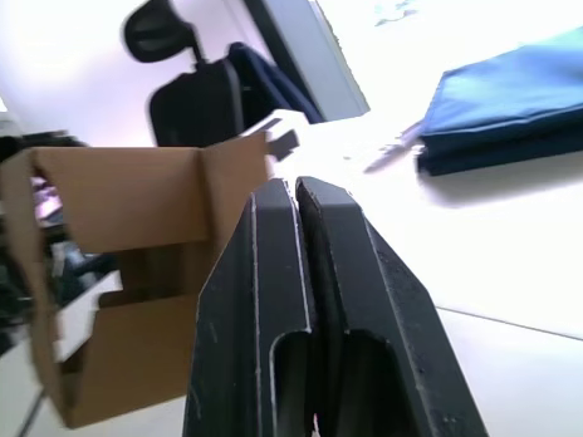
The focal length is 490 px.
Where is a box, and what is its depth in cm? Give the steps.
Position in the image: (137, 236)
Edges: (131, 149), (148, 406)
Size in the image = sqrt((148 - 131)^2 + (406 - 149)^2) = 258 px
Real size: about 9.4 cm
Depth = focal length * real size / size in the image = 490 * 9.4 / 258 = 17.9 cm
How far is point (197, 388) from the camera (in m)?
0.061
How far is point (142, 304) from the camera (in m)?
0.182
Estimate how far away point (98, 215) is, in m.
0.174
